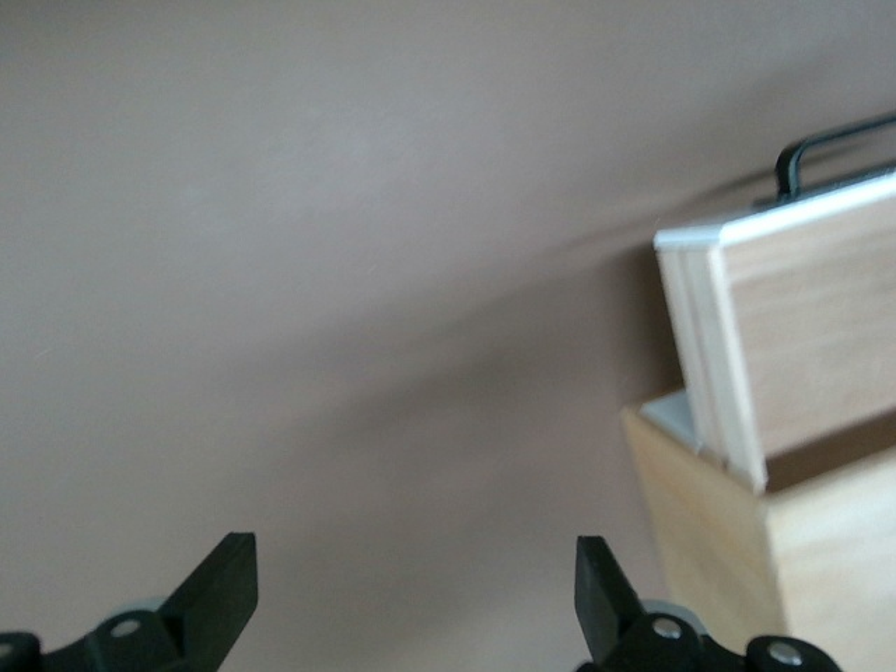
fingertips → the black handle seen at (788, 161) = 431 mm.
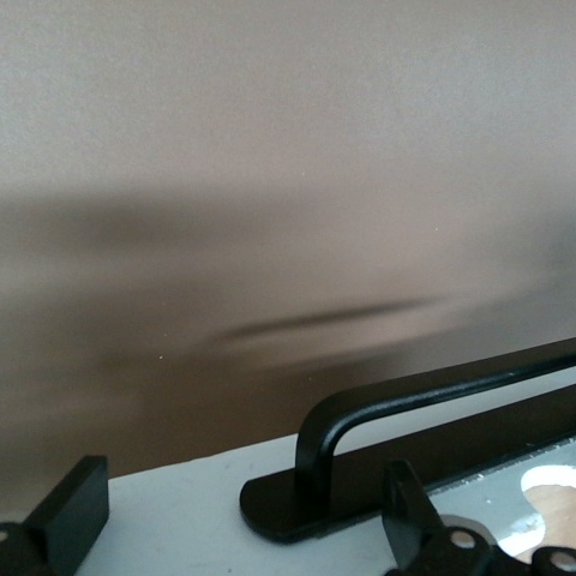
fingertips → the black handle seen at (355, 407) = 45 mm.
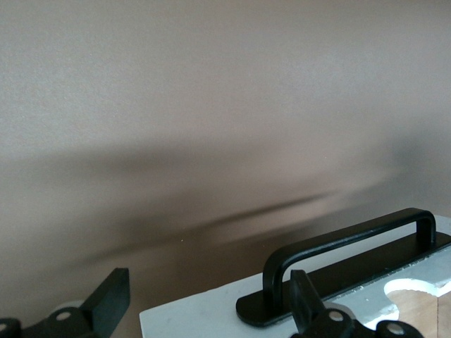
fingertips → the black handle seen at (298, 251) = 60 mm.
